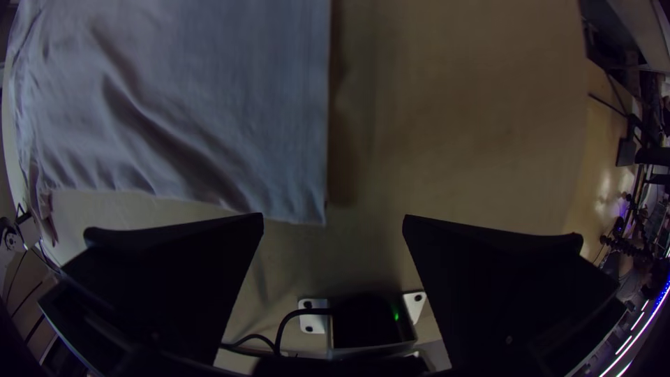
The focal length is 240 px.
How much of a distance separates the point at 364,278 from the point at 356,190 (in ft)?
0.26

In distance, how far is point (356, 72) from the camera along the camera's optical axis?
14.0cm

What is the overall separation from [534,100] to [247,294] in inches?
11.97

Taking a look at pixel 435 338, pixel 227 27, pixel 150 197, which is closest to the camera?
pixel 227 27

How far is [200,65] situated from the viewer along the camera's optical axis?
0.13m

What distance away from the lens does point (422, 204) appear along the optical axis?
16.3cm

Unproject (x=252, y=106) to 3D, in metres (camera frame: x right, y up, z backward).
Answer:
(-0.050, 0.033, -0.140)

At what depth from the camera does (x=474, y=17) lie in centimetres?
13.0

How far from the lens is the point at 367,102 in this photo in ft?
0.47

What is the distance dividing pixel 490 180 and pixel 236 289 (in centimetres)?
18.6

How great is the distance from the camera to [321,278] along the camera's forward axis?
0.579ft

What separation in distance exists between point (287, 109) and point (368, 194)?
3.02 inches

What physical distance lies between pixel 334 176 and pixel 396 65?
8.1 centimetres

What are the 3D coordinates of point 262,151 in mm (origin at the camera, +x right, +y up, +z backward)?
(-45, 5, -147)

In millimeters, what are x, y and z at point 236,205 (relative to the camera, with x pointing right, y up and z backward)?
(-67, -32, -153)

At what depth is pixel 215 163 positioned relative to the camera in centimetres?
14.7

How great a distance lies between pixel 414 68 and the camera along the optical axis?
14.0 cm

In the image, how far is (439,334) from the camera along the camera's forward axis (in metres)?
0.21

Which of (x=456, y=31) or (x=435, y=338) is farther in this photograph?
(x=435, y=338)

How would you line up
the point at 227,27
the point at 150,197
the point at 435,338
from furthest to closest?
the point at 435,338 > the point at 150,197 > the point at 227,27

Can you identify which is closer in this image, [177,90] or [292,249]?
[177,90]

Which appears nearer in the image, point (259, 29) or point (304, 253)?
point (259, 29)

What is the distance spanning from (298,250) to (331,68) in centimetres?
13.0
